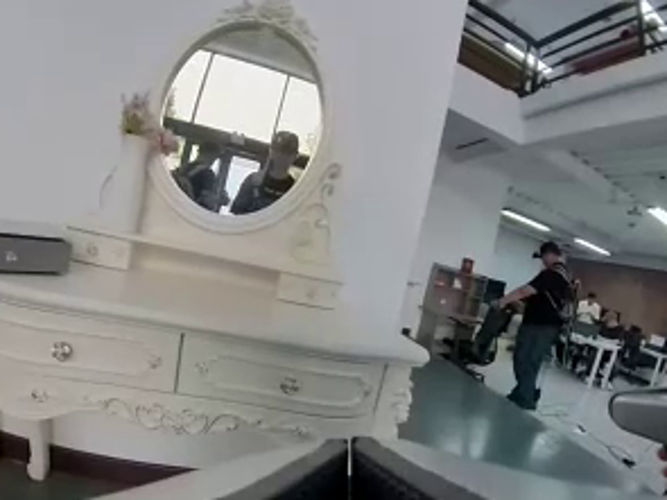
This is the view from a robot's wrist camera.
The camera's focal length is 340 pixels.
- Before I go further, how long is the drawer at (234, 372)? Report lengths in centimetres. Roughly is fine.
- 38 centimetres
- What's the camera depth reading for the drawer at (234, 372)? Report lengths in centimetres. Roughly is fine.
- 59 centimetres
